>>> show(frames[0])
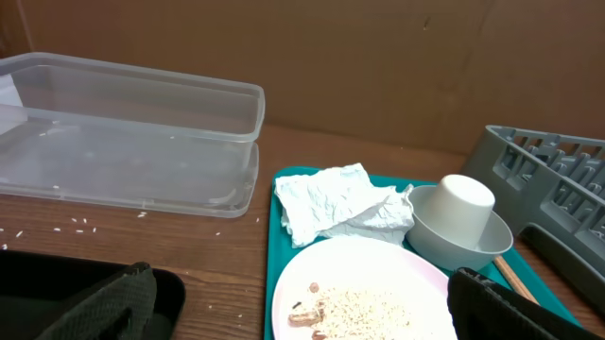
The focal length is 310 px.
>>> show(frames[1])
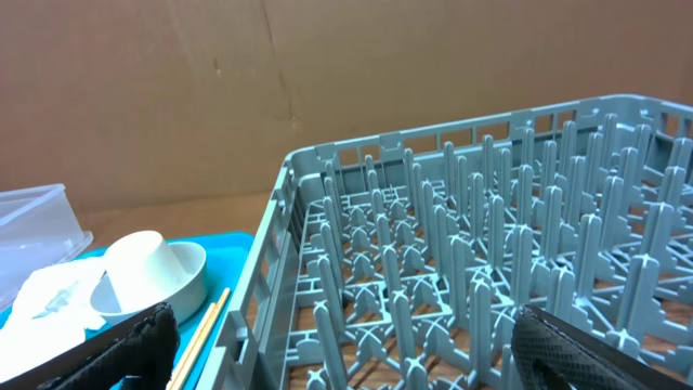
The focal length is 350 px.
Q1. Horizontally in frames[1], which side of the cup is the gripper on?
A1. Right

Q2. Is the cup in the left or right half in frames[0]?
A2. Right

